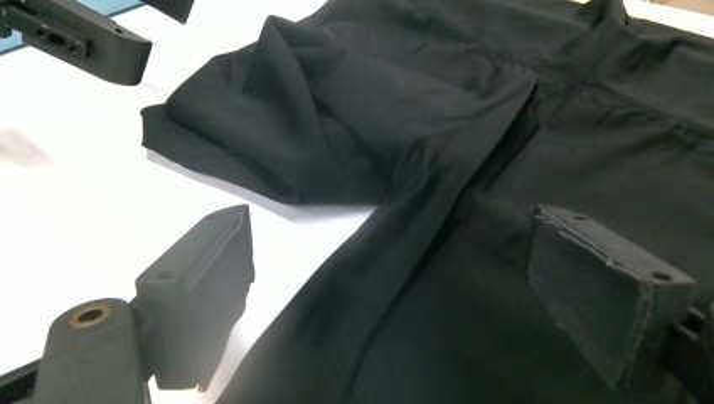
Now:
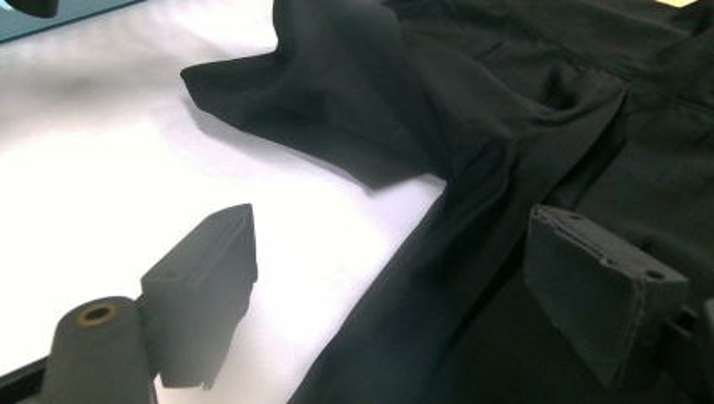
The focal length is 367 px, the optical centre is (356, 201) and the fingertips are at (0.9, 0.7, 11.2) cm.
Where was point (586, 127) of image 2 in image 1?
[499, 117]
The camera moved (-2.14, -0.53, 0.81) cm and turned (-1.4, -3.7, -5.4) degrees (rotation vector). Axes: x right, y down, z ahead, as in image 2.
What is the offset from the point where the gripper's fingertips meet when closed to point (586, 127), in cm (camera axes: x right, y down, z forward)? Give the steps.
Match in image 1: (499, 117)
Lens distortion: small
Without the rotation = (499, 117) rotated by (1.4, 3.7, 5.4) degrees = (536, 120)
Parallax in x = 536 - 586 = -50 px
Pixels from centre = 536 - 356 = 180 px
Depth = (focal length * move right - pixels from centre * move ahead) / parallax = (367 * (-2.14) - 180 * 0.81) / (-50) = (-785.38 - 145.8) / (-50) = -931.18 / (-50) = 18.6 cm
Right of the camera ~ 11.8 cm
Down from the camera ~ -3.8 cm
Offset = (right, down, depth) - fingertips = (11.8, -3.8, 18.6) - (0.9, 0.7, 11.2) = (10.9, -4.5, 7.4) cm
Between the fingers? no
